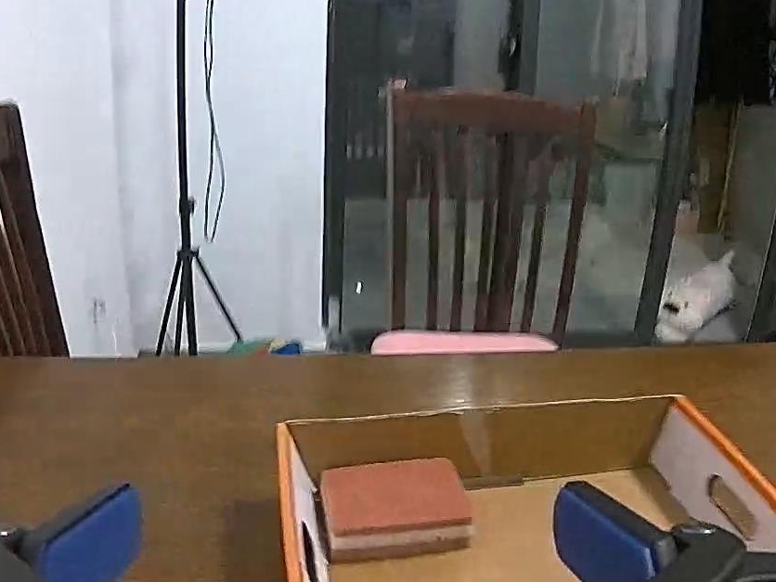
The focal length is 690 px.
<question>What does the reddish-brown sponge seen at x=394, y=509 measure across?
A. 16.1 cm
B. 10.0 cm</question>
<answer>B</answer>
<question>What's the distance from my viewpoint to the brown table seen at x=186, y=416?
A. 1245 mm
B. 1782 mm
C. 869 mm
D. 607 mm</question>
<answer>D</answer>
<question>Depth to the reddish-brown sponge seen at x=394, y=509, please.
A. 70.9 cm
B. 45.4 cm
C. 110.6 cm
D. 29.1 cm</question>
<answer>B</answer>
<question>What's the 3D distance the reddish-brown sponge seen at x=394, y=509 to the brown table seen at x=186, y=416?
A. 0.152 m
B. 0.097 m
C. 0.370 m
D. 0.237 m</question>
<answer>D</answer>
